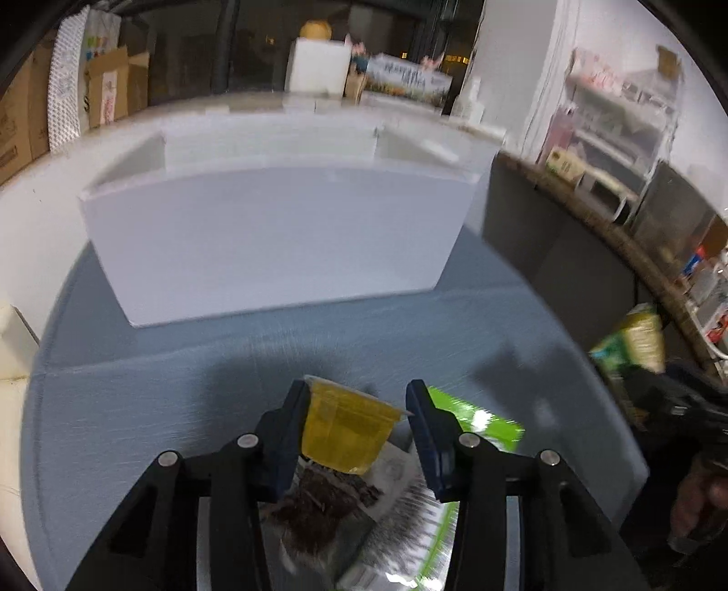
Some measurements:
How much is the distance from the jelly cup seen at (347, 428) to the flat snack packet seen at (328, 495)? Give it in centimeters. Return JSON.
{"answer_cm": 5.0}
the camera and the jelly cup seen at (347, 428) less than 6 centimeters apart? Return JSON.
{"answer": false}
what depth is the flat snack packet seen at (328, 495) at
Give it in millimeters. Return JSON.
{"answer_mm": 124}
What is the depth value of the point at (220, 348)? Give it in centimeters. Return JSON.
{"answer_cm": 18.5}
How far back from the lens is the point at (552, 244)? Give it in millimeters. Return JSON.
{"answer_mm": 1006}
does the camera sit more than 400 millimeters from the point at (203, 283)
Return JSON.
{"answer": false}
